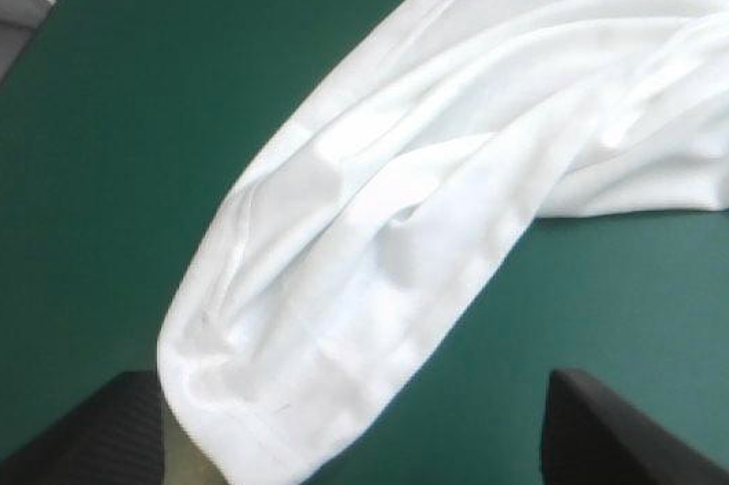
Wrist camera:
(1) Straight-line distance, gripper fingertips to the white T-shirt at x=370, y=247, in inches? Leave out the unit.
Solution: 4.3
